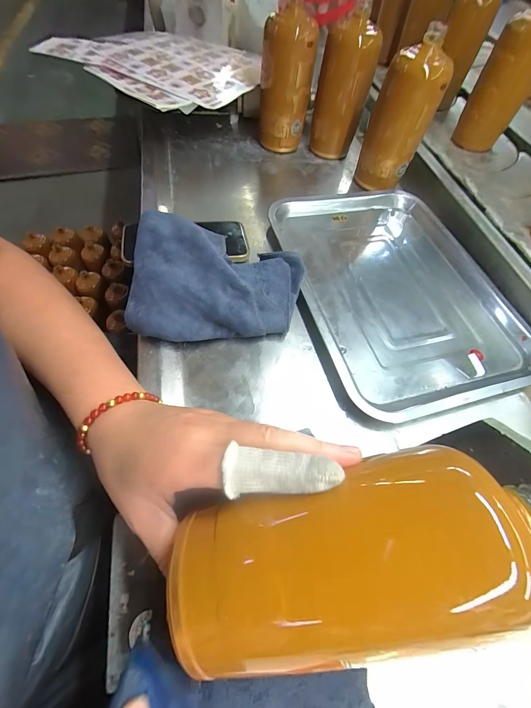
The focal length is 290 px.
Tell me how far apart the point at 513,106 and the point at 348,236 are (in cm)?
39.8

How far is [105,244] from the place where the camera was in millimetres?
1029

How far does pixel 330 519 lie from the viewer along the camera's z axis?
14.5 centimetres

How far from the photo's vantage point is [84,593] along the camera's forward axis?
0.791 feet

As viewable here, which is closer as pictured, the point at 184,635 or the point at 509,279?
the point at 184,635

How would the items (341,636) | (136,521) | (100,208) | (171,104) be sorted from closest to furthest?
(341,636), (136,521), (171,104), (100,208)

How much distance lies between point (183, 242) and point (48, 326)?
0.525 ft

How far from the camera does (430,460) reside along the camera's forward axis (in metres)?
0.15

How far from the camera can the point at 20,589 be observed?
14.8 centimetres

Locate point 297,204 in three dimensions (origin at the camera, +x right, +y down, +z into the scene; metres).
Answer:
(0.050, -0.229, 0.449)

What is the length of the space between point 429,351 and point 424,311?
0.192 feet

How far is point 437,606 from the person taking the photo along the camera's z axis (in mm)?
125

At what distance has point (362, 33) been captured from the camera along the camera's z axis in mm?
454

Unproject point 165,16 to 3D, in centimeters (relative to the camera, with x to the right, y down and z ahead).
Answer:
(-23.2, -78.1, 68.0)

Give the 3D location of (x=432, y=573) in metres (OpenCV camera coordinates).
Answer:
(0.074, 0.097, 0.129)

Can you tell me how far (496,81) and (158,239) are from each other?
0.61 meters

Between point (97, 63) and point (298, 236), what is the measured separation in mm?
477

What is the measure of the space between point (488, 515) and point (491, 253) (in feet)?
1.30

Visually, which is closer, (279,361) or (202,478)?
(202,478)

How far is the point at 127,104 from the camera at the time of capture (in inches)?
75.23

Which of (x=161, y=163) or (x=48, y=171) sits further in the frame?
(x=48, y=171)

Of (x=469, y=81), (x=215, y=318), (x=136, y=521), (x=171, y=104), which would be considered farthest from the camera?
(x=469, y=81)

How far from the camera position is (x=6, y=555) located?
14.3cm
